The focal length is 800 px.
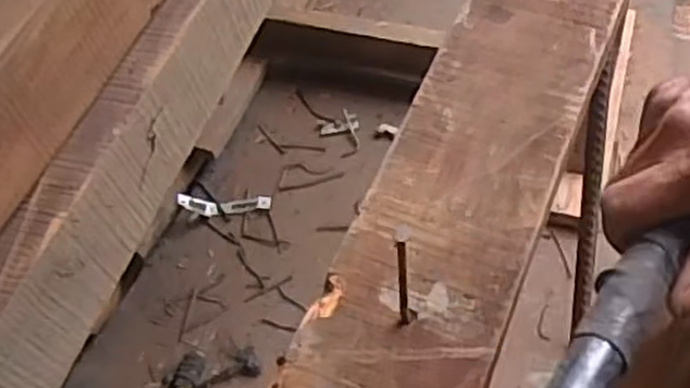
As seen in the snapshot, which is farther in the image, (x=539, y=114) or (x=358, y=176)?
(x=358, y=176)

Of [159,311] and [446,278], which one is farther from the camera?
[159,311]

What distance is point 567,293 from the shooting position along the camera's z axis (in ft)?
4.318

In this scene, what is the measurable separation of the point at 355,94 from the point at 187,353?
0.599 metres

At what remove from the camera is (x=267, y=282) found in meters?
1.386

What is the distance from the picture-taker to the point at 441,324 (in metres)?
0.460

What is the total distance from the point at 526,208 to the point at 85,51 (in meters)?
0.288

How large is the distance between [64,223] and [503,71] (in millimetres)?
298

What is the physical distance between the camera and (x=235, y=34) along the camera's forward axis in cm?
59.9

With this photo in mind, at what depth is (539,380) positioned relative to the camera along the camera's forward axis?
1.210 m

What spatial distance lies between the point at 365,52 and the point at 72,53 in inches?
42.29

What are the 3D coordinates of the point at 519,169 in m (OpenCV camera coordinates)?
(0.111, -0.016, 0.505)

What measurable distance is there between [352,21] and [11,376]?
3.731ft

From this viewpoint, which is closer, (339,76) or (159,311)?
(159,311)

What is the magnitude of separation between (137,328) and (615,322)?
1.128m

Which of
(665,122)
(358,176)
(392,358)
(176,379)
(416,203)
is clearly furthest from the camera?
(358,176)

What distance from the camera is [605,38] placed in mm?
553

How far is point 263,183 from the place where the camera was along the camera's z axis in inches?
58.14

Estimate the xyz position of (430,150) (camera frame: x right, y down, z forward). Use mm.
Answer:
(55, -28, 517)

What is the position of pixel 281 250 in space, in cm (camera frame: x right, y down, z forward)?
(-11.1, 9.8, 141.5)

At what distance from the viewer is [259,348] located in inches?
51.81

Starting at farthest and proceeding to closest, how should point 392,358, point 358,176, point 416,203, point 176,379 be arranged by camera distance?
point 358,176, point 176,379, point 416,203, point 392,358

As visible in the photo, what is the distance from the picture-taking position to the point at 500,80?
54.2 cm
